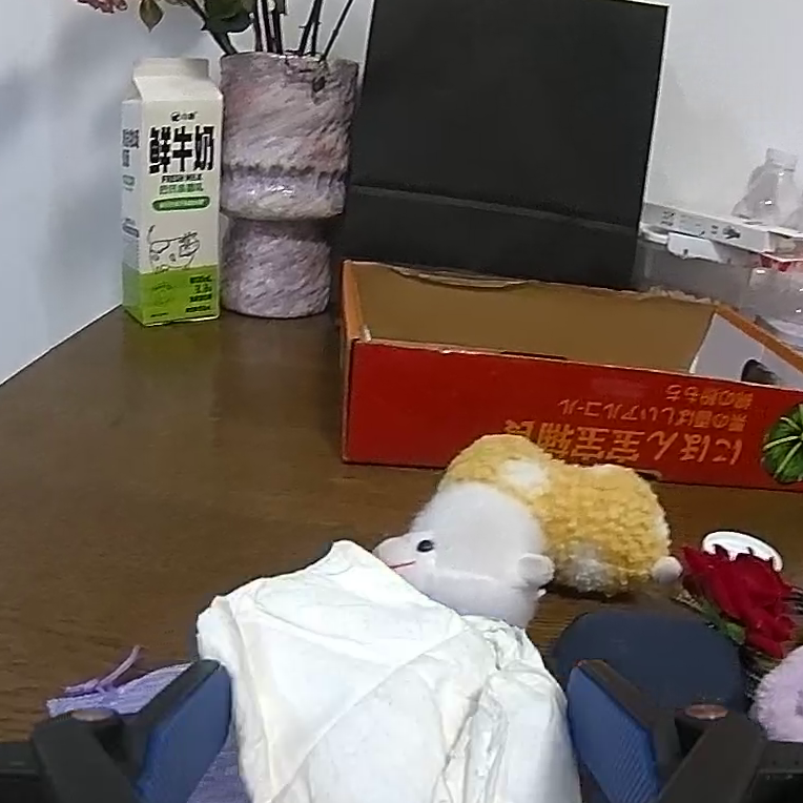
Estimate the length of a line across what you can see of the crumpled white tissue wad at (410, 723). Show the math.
True size ≈ 6.3 cm
Edges: (233, 705), (570, 740)
Apparent size = √((570 - 233)² + (740 - 705)²) = 339 px
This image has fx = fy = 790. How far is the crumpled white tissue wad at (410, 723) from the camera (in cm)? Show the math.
Depth = focal length · true size / apparent size = 790 · 6.3 / 339 = 14.7 cm
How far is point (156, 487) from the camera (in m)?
0.397
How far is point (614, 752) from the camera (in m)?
0.116
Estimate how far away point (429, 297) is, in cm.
62.0
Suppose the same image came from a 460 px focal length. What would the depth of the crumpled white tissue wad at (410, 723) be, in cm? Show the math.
Depth = focal length · true size / apparent size = 460 · 6.3 / 339 = 8.5 cm
